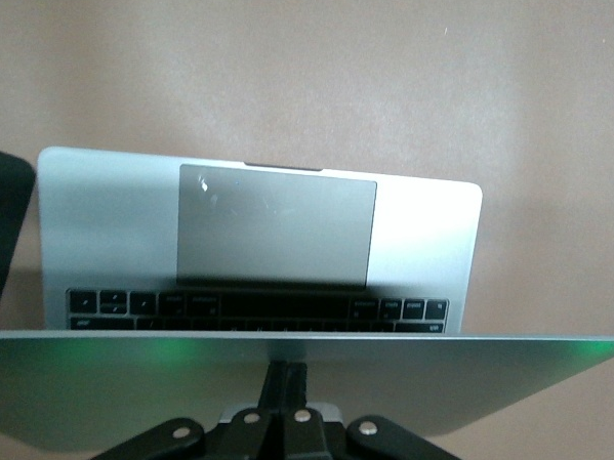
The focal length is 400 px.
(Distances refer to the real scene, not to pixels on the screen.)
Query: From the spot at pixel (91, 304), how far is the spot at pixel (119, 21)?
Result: 18.2 cm
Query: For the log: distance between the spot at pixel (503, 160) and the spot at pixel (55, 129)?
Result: 31.4 cm
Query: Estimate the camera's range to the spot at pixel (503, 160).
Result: 30.3 cm
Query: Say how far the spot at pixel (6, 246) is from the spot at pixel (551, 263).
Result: 40.3 cm
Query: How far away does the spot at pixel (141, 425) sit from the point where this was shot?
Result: 20.7 cm
